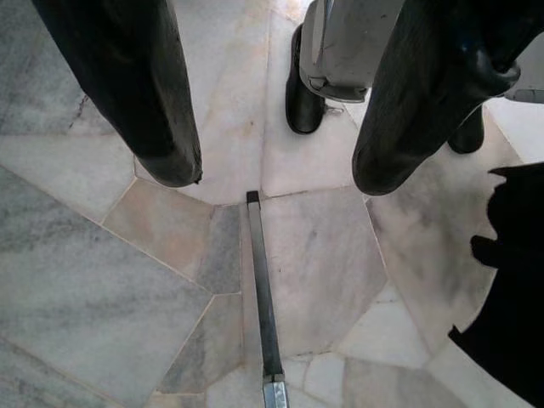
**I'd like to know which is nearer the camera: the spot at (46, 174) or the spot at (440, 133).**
the spot at (440, 133)

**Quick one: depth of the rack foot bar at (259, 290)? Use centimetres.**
58.6 cm

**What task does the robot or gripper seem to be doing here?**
The open gripper seems to be positioned over a metal bar at floor level, perhaps to take hold of it, though the exact task isn't clear.

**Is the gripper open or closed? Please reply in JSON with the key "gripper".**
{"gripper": "open"}

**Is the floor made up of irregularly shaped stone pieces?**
Yes, the floor is made up of irregularly shaped, marble-like stone pieces.

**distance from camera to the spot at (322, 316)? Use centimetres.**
67.2 cm

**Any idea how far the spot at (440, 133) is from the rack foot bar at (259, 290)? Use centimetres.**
54.6 cm

